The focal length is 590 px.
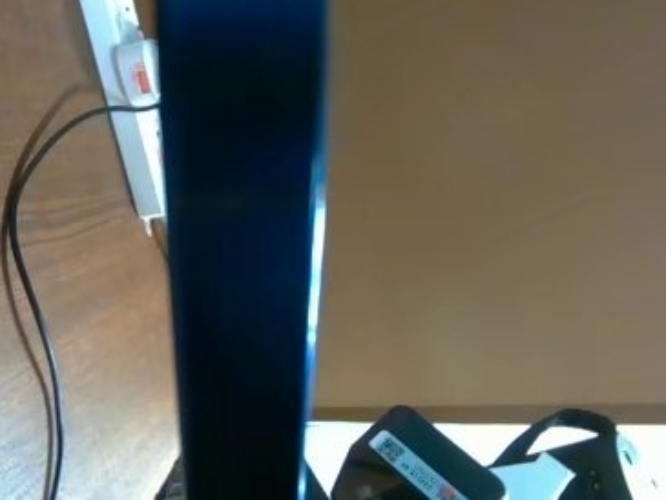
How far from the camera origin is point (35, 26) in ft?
1.282

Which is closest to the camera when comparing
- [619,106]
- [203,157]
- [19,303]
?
[203,157]

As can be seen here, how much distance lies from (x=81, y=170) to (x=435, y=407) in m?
0.671

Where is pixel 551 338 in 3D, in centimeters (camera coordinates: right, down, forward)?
(30.5, 12.5, 88.5)

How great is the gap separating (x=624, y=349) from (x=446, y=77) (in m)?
0.452

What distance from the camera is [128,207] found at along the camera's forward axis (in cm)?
49.8

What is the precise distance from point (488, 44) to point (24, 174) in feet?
2.062

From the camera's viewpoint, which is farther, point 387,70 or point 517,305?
point 517,305

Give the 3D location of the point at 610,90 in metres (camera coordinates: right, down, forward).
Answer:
(0.343, -0.200, 0.800)

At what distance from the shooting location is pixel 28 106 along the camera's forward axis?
371 millimetres

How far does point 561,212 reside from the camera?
33.00 inches

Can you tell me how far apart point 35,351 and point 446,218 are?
0.614 m

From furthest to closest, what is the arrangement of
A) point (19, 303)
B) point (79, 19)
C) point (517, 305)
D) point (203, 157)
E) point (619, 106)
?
point (517, 305), point (619, 106), point (79, 19), point (19, 303), point (203, 157)

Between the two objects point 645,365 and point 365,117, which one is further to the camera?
point 645,365

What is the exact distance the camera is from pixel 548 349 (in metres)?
0.891

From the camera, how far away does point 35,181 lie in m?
0.370

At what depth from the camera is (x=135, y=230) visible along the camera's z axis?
1.668 feet

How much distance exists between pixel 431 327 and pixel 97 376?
570 mm

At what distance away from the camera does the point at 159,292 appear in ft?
1.777

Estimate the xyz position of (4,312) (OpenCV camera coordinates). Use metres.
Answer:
(-0.193, 0.037, 0.325)

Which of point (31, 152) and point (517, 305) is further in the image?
point (517, 305)

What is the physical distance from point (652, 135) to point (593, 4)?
18.0 centimetres

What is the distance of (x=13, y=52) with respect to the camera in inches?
14.24
